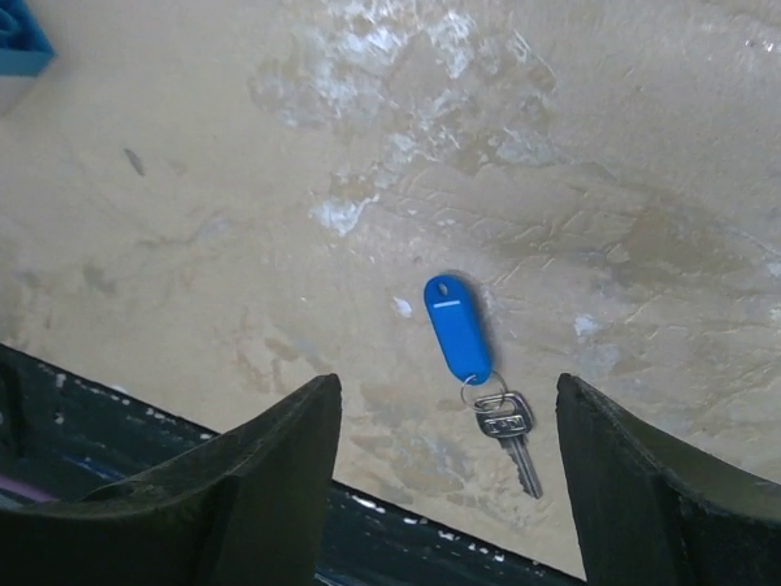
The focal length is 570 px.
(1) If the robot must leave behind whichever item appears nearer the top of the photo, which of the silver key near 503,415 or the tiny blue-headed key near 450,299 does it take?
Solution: the silver key
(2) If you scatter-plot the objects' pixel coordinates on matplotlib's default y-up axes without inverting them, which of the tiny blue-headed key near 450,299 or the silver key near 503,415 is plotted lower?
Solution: the tiny blue-headed key
